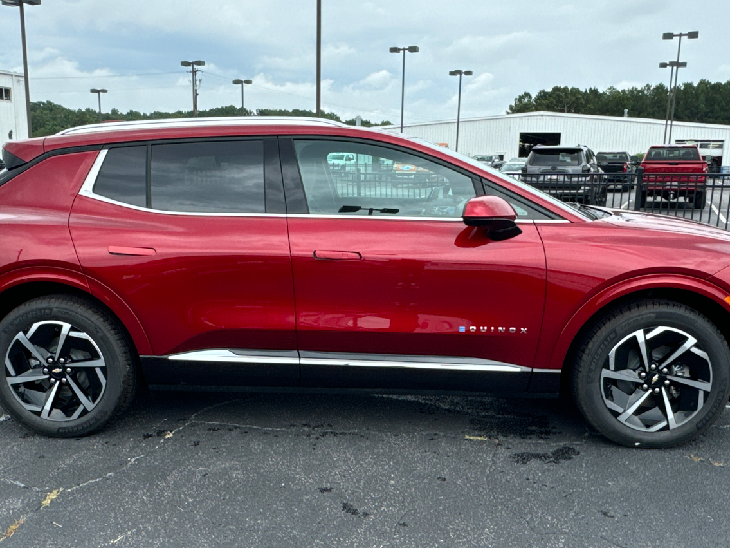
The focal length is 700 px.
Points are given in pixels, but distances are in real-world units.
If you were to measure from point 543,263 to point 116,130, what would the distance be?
2443 millimetres

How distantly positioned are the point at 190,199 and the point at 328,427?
1.50 metres

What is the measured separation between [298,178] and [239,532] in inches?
70.8

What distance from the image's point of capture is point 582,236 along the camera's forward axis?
3621 mm

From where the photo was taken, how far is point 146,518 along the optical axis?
2990 mm

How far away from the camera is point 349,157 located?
3.77 m

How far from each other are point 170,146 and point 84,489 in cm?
181

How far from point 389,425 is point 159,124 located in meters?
2.18

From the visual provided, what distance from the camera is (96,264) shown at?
367cm

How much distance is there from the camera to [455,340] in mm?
3600

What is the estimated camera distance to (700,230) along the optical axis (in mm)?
3873

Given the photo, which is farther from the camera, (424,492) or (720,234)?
(720,234)

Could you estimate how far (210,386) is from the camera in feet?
12.5

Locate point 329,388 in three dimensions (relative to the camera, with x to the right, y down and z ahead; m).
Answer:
(-0.19, 0.62, 3.78)

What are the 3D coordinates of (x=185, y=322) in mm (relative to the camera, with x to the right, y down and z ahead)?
(-944, 255, 3673)

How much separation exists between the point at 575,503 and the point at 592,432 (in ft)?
2.94

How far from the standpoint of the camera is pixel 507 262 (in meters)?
3.55

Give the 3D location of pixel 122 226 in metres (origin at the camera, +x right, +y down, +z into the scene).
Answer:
(-1.28, -0.25, 3.71)

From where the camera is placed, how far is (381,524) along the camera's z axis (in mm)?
2946
